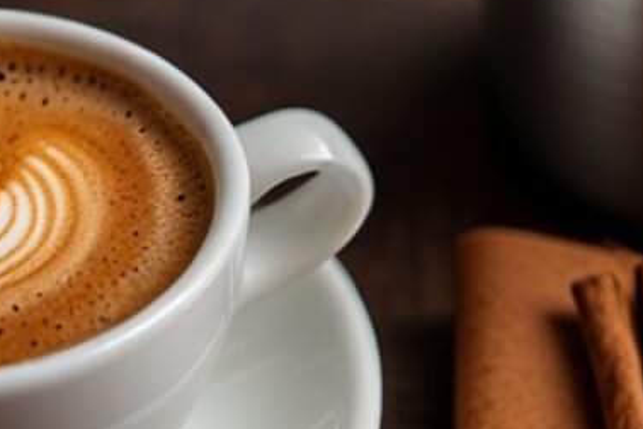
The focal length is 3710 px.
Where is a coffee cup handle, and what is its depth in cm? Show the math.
Location: (303, 206)
Opposite edges: (269, 295), (317, 113)
Apparent size = sqrt((317 - 269)**2 + (295 - 113)**2) = 188 px
Physical size ~ 3.3 cm
Depth = focal length * physical size / apparent size = 3710 * 3.3 / 188 = 65.1 cm
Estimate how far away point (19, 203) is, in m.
0.644
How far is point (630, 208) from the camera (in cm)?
73.6
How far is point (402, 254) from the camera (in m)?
0.741
